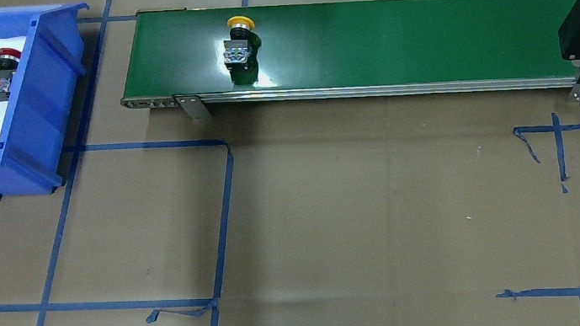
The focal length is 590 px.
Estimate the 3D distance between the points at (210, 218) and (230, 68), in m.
0.220
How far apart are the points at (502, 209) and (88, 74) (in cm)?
68.6
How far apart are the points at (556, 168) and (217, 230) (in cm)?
49.5
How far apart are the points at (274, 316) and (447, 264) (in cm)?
24.2
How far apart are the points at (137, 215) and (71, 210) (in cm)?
10.1
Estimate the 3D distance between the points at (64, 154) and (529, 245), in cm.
70.1
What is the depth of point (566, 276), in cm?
78.7
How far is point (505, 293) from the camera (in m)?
0.780
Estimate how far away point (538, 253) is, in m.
0.799
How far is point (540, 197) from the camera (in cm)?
83.2
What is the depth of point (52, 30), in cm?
86.5
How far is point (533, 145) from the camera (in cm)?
86.6
